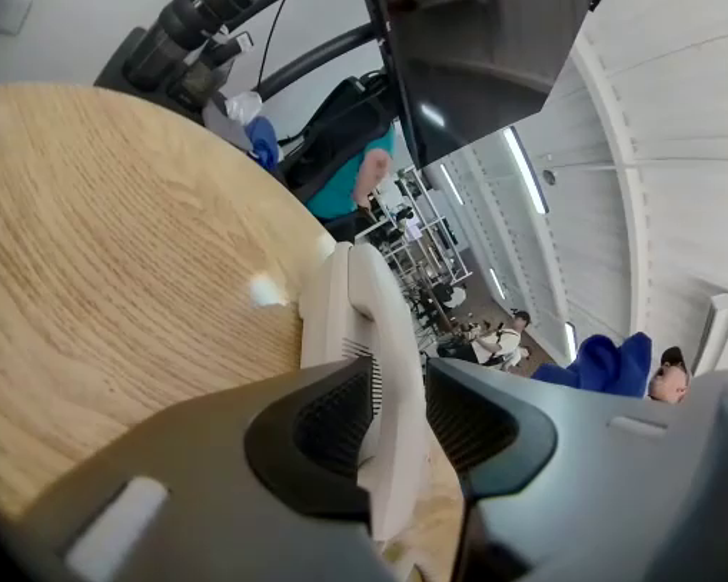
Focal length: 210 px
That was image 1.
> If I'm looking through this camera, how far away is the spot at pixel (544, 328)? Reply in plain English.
The depth is 12.8 ft.
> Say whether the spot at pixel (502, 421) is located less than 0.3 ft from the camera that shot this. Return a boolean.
true
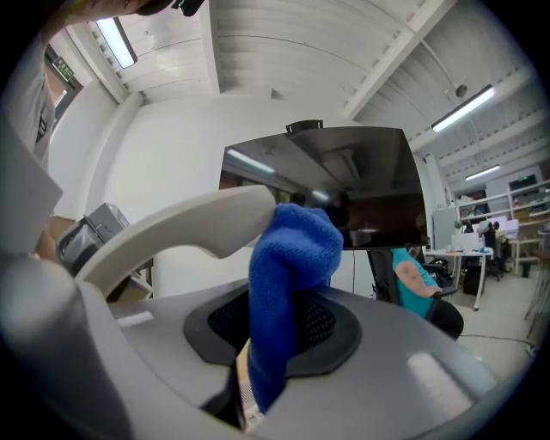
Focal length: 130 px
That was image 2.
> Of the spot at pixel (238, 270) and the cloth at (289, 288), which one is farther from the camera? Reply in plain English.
The spot at pixel (238, 270).
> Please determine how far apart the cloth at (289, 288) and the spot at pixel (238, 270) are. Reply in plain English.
I'd say 3.5 ft.
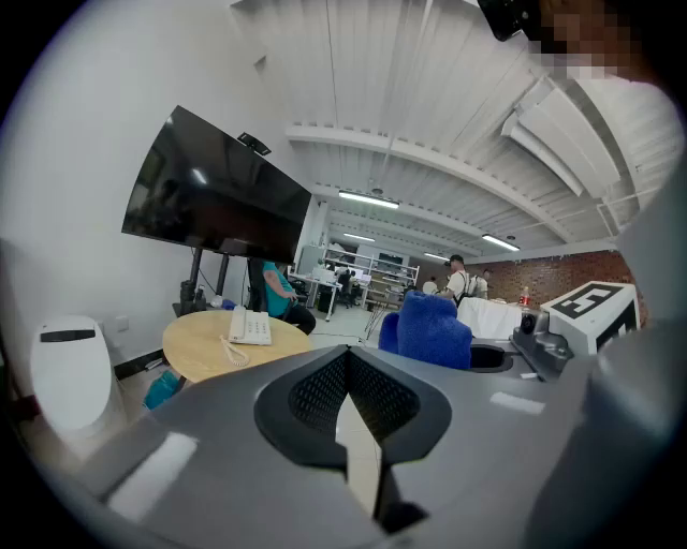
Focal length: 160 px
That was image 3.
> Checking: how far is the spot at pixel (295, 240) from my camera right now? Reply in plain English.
About 4.6 ft.
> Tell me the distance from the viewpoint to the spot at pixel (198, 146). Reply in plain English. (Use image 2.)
About 3.7 ft.
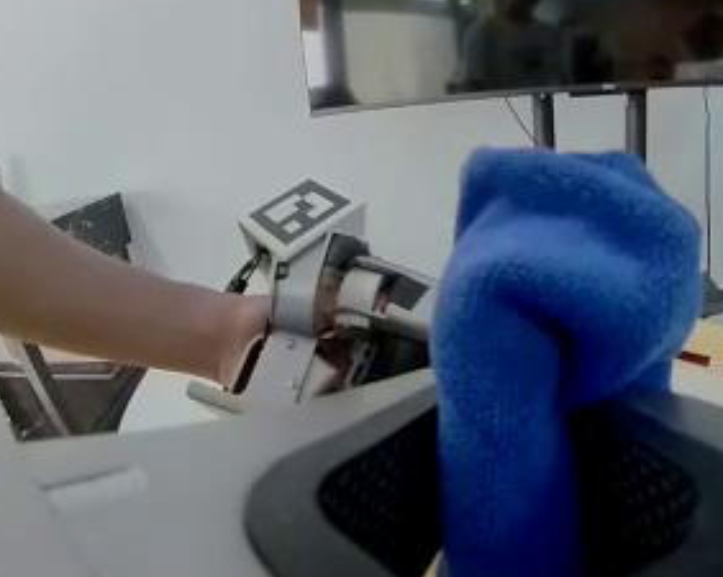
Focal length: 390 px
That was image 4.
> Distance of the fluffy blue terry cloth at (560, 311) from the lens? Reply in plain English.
Looks like 0.2 ft.
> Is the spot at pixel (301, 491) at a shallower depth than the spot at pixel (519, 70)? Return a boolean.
true
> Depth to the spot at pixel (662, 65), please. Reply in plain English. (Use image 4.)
Roughly 1.4 ft from the viewpoint.
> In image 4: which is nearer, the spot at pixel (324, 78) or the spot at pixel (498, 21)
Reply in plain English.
The nearer one is the spot at pixel (498, 21).
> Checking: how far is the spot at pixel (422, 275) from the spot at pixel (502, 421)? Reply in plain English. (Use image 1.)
approx 14.7 ft
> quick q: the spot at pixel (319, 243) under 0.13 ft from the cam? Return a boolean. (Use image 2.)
false
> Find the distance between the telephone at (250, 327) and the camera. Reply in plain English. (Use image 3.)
It's about 1.9 ft away.
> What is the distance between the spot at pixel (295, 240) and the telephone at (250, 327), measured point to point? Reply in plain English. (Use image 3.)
About 3.1 ft, straight-line.
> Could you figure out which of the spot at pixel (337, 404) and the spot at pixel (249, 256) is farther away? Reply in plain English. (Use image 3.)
My answer is the spot at pixel (249, 256).
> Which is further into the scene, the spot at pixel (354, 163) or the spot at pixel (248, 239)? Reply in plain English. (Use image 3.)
My answer is the spot at pixel (354, 163).
